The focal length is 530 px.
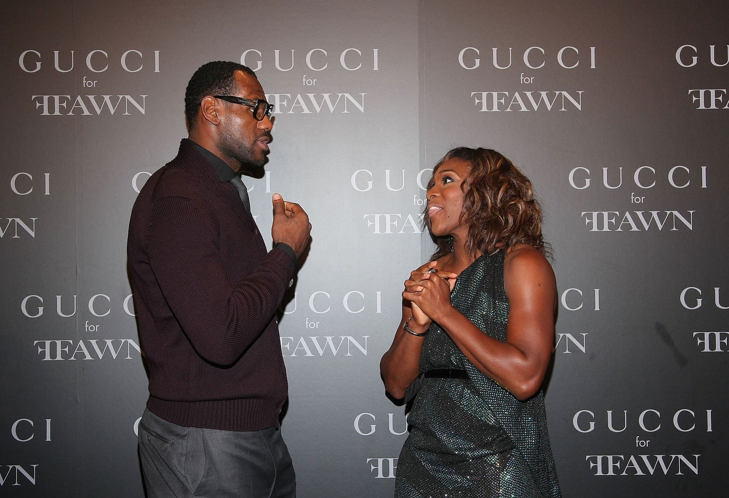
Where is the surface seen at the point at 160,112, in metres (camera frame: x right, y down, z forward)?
(-0.89, -0.59, 2.32)

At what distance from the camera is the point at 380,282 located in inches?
91.5

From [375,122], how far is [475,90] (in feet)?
1.49

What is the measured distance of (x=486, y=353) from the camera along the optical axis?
4.41 ft

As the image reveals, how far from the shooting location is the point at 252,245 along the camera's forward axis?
1576 millimetres

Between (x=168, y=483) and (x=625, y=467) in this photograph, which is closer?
(x=168, y=483)

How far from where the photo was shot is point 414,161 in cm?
231

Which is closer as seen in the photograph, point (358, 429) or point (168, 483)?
point (168, 483)

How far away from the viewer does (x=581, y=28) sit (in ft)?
7.63

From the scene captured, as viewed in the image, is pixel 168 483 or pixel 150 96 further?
pixel 150 96

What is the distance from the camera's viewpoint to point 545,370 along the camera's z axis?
139cm

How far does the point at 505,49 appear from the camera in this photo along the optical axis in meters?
2.32

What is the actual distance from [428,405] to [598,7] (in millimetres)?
1906

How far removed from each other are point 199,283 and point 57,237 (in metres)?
1.39

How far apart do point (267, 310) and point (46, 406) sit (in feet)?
5.15

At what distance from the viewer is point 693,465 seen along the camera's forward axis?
2.31m

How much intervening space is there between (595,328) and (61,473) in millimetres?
2393

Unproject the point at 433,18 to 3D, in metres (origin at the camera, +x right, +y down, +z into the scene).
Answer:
(0.30, -1.00, 2.32)

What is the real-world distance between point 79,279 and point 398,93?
1.60 m

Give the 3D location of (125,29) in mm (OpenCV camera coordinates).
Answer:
(-1038, -954, 2316)

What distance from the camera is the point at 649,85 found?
2328 millimetres
